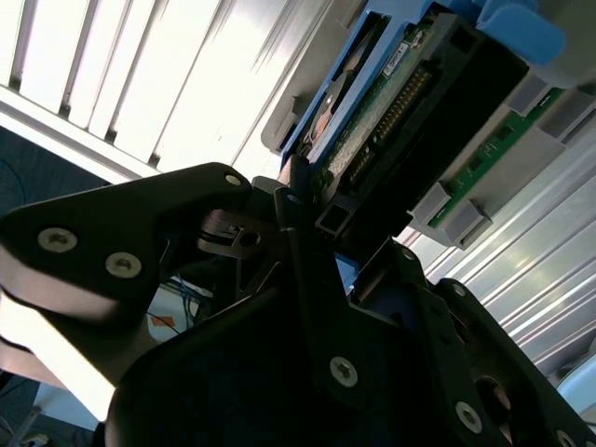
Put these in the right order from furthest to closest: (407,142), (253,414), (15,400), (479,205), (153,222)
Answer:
(15,400)
(479,205)
(407,142)
(153,222)
(253,414)

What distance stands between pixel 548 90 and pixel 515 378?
0.766 feet

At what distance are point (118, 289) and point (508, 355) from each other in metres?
0.10

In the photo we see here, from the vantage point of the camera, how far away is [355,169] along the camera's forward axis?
0.12 m

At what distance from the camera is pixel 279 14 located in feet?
0.84

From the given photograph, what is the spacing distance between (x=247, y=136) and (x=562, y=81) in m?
0.22

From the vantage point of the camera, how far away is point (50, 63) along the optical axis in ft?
0.93

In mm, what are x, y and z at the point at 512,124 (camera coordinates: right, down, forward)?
(159, -72, 269)

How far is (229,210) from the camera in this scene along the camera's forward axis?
0.11 m

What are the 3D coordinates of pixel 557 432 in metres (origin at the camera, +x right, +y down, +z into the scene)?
(0.056, 0.046, 0.079)

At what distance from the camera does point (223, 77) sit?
0.28 m

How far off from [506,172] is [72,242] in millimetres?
319

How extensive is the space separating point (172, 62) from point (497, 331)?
0.28m

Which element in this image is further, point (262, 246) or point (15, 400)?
point (15, 400)

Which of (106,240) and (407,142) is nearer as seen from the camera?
(106,240)

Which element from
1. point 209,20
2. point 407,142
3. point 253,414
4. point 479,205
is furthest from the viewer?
point 479,205

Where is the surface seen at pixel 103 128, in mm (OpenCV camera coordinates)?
(-164, -78, 309)

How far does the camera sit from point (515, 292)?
38.1cm

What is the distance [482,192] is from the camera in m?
0.31

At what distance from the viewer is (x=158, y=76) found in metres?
0.28

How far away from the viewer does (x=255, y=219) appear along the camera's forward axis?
0.11 metres

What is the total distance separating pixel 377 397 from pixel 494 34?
9.2cm

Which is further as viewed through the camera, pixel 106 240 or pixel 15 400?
pixel 15 400
